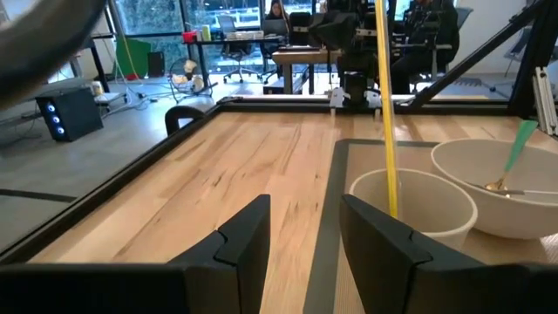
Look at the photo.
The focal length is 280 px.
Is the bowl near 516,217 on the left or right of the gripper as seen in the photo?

right

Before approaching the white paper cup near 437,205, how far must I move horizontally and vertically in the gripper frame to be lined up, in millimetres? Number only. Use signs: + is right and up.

+111, -52

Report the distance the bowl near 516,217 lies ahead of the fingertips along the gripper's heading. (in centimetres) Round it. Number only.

13

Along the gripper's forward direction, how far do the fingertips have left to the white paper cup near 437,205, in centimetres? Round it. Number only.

10

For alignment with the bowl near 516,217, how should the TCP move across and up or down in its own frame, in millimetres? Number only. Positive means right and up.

+206, -82

